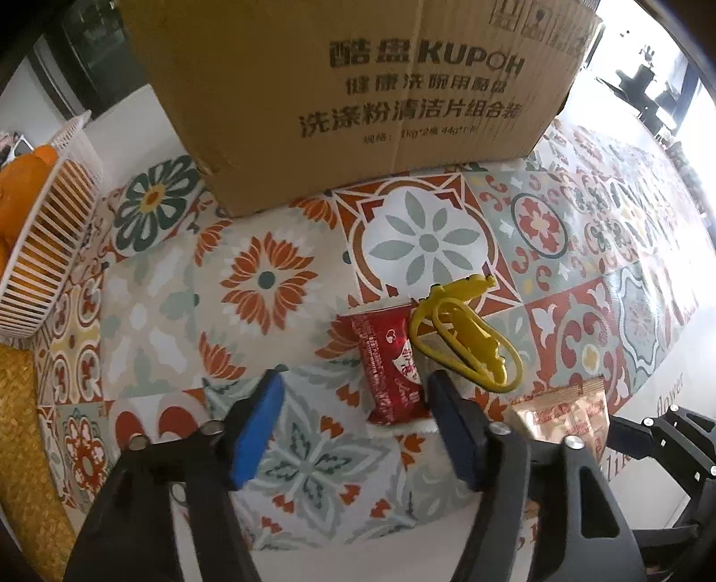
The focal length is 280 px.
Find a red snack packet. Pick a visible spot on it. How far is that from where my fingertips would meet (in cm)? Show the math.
Where the fingertips would meet: pixel (354, 376), depth ≈ 13.1 cm
Red snack packet: pixel (391, 365), depth ≈ 11.3 cm
Ahead = object depth − fingertip depth = 11.3 − 13.1 = -1.8 cm
Right of the fingertips ≈ 1.6 cm
Down from the fingertips ≈ -0.9 cm
Total distance = √(ahead² + right² + down²) = √((-1.8)² + 1.6² + (-0.9)²) = 2.6 cm
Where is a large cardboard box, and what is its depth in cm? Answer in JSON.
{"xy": [358, 90], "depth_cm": 9.2}
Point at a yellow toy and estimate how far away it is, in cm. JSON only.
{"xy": [465, 340], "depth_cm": 11.9}
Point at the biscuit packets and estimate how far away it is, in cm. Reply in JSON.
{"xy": [564, 416], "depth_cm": 10.0}
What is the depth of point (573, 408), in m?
0.101
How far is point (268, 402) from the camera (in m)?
0.094
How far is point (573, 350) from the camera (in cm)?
13.2
